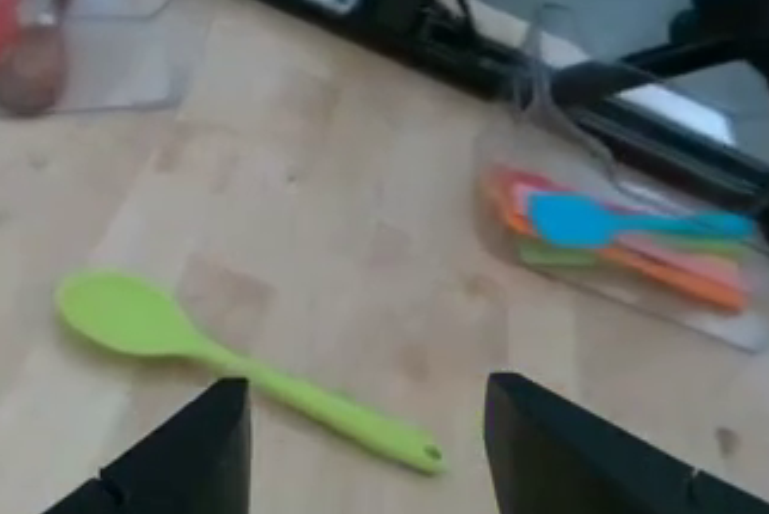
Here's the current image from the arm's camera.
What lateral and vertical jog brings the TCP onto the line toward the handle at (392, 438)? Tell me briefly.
Approximately 0.038 metres right and 0.148 metres down.

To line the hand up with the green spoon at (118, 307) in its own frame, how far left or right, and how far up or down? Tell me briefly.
Move the gripper 0.092 metres left and 0.087 metres down.

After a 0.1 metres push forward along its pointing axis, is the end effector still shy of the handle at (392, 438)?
Yep

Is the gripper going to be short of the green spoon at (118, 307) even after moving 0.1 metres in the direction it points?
Yep

